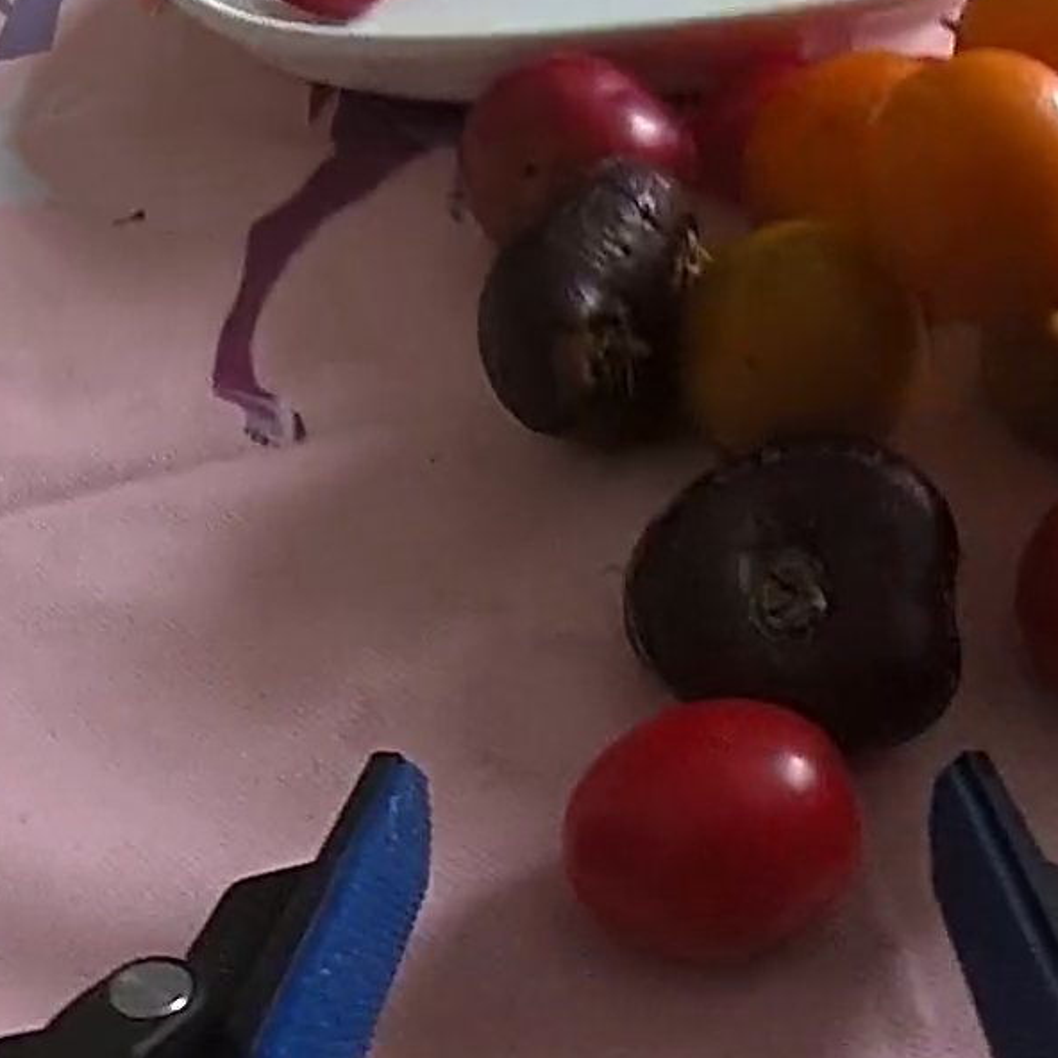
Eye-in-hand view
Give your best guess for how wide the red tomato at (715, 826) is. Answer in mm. 33 mm
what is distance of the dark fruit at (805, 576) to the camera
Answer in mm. 134 mm
